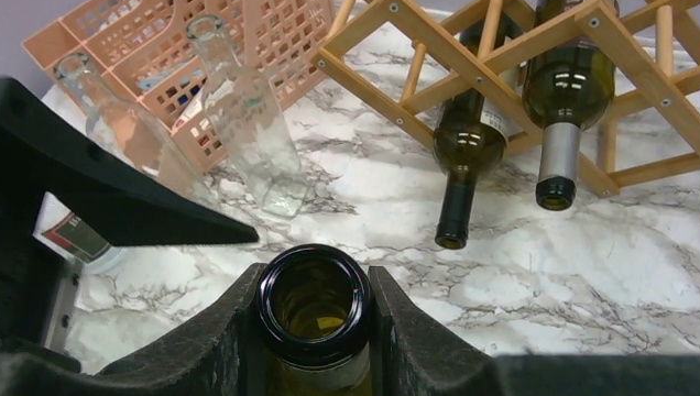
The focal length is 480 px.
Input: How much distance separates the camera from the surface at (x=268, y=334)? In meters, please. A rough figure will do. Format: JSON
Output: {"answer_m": 0.12}
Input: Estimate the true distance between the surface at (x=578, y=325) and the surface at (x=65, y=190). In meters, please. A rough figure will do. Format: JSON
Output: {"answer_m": 0.46}
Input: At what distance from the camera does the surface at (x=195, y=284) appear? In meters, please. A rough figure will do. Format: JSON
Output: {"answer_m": 0.54}
